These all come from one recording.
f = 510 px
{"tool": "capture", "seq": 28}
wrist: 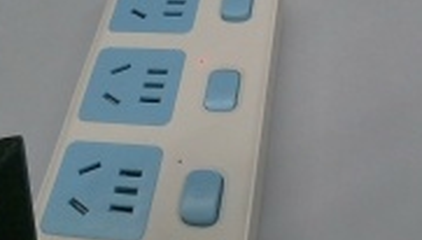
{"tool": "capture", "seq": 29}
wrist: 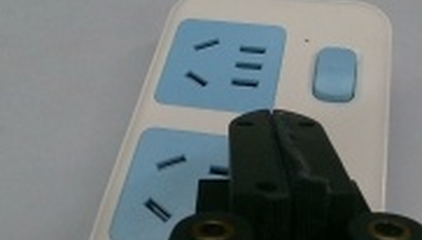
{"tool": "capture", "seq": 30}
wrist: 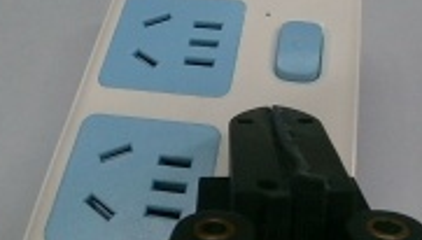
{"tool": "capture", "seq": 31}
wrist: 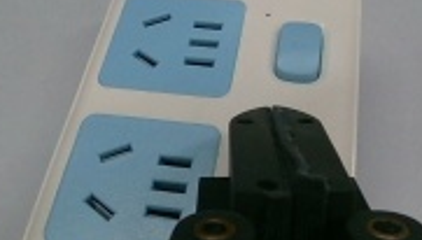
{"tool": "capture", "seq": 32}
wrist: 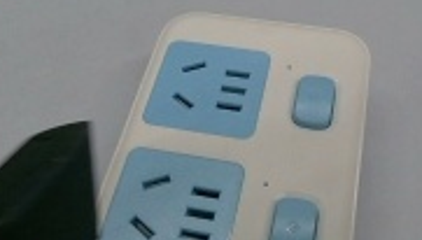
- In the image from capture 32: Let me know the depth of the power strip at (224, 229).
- 5.1 inches.
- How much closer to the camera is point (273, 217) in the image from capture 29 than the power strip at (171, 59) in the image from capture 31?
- 2.1 inches.
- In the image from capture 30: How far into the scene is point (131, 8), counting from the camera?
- 5.6 inches.
